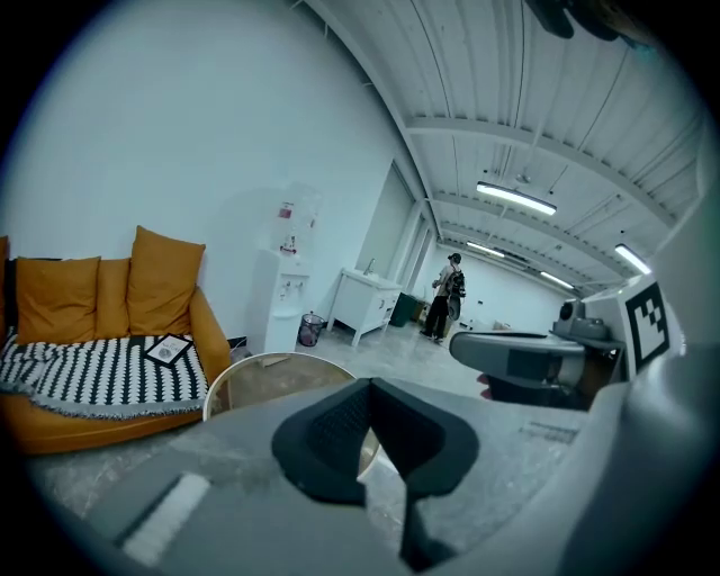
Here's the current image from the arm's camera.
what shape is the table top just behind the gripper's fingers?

round

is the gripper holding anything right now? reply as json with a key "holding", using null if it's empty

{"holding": null}

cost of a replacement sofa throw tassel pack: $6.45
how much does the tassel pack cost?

the tassel pack costs $6.45.

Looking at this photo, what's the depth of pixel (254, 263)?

The range from the camera to pixel (254, 263) is 108.2 cm.

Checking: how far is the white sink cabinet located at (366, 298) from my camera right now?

The depth of the white sink cabinet located at (366, 298) is 182.7 cm.

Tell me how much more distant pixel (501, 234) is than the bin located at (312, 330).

Along the optical axis, pixel (501, 234) is offset behind the bin located at (312, 330) by 188.5 cm.

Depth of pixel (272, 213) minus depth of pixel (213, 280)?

Subtracting the depth of pixel (213, 280) from that of pixel (272, 213) gives 18.1 cm.

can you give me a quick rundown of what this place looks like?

it's a big indoor room with white walls, a ribbed white ceiling and strip lights. there's an orange sofa with cushions and a black and white throw on the left, then a water dispenser and a white sink cabinet along the wall. someone is standing further back, and robot parts fill the foreground.

